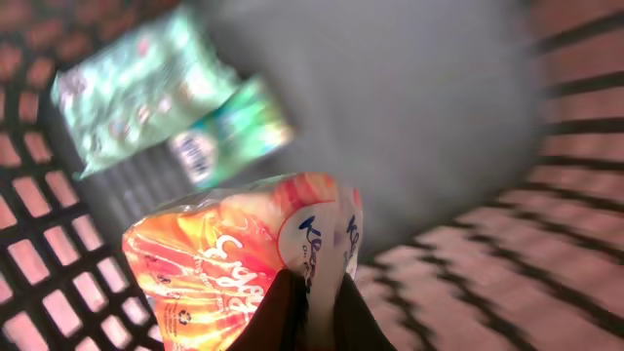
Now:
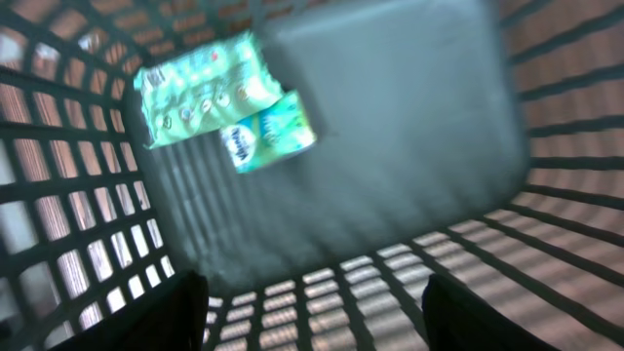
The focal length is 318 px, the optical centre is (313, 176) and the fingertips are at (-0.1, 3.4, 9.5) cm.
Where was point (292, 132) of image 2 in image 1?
[254, 133]
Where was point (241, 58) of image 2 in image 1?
[175, 47]
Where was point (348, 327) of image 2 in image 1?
out of view
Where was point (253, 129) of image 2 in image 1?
[209, 133]
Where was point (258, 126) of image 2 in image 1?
[215, 129]
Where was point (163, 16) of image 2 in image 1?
[54, 6]
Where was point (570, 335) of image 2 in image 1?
out of view
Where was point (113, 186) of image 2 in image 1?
[40, 234]
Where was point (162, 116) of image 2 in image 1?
[89, 134]
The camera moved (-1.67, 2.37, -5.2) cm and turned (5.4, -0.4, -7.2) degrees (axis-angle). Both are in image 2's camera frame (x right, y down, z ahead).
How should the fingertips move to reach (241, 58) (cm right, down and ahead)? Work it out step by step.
In image 1: (175, 47)
Lens distortion: small
Corrected for the turn = (175, 47) rotated by (-5.4, 0.4, 7.2) degrees = (197, 66)
Shift in x = 197 - 241 = -44 px
Pixels from centre = 197 - 313 = -116 px
Depth = (focal length * move right - pixels from centre * move ahead) / shift = (318 * (-1.67) - (-116) * (-5.2)) / (-44) = (-531.06 - 603.2) / (-44) = -1134.26 / (-44) = 25.8 cm
Right of the camera = (x - centre x) * depth / focal length = (241 - 313) * 25.8 / 318 = -5.8 cm
Down from the camera = (y - centre y) * depth / focal length = (58 - 176) * 25.8 / 318 = -9.6 cm
From the fingertips = (right, down, depth) - fingertips = (-5.8, -9.6, 25.8) - (-0.1, 3.4, 9.5) = (-5.7, -13.0, 16.3) cm
Between the fingers? no
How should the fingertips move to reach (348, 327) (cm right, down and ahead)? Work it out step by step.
In image 1: out of view, so can't triangulate
Estimated depth: about 20.7 cm
Right of the camera = (x - centre x) * depth / focal length = (348 - 313) * 20.7 / 318 = 2.3 cm
Down from the camera = (y - centre y) * depth / focal length = (327 - 176) * 20.7 / 318 = 9.8 cm
From the fingertips = (right, down, depth) - fingertips = (2.3, 9.8, 20.7) - (-0.1, 3.4, 9.5) = (2.4, 6.4, 11.2) cm
Between the fingers? no
